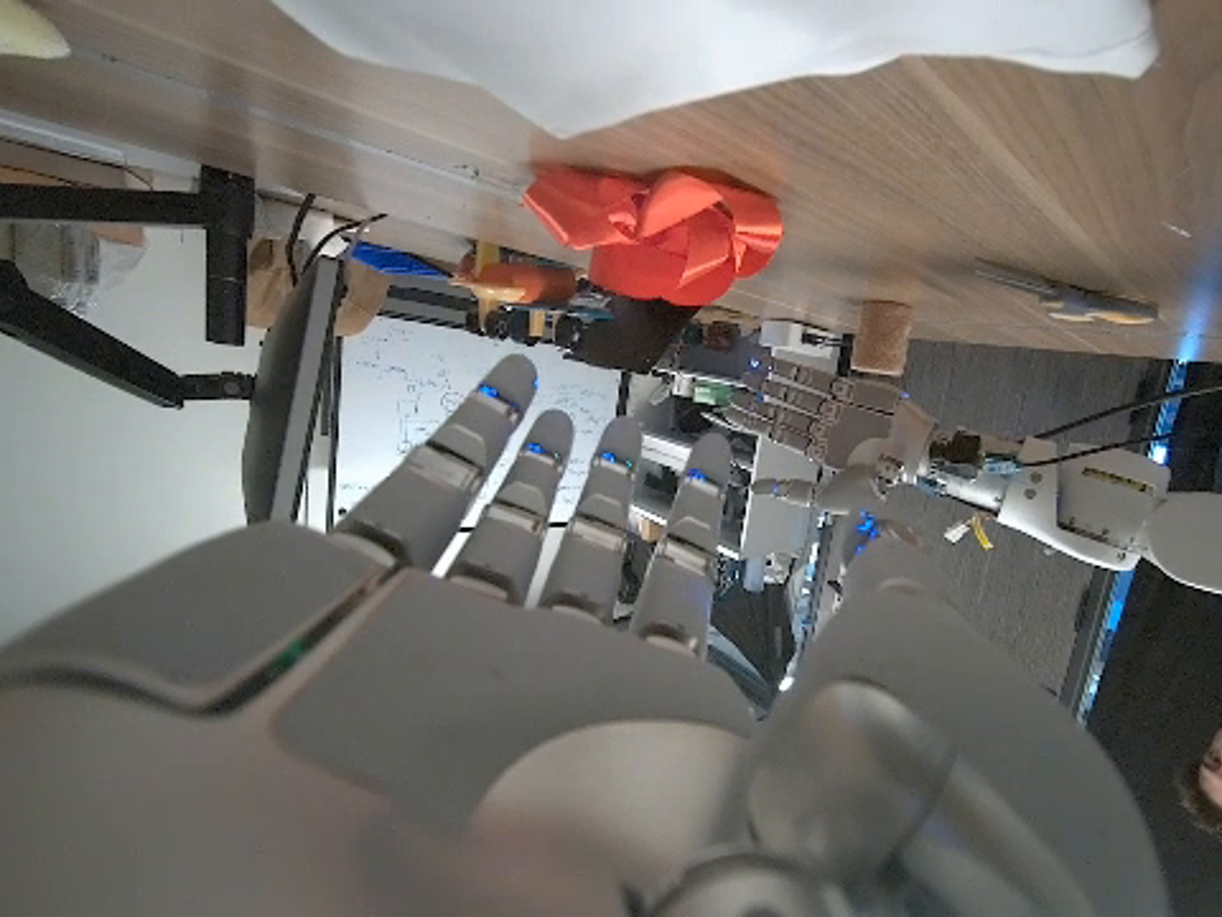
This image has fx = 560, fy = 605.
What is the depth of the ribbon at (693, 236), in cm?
38.5
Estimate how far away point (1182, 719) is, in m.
1.714
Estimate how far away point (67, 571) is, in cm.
186.1
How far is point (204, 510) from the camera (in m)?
2.045
